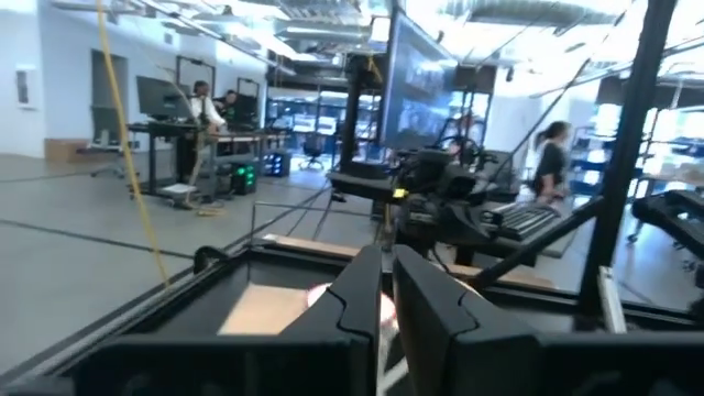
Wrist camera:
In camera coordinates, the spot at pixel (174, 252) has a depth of 3.0m.
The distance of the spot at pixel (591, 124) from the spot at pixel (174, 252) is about 5.3m.
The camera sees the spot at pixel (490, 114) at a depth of 5.0m.
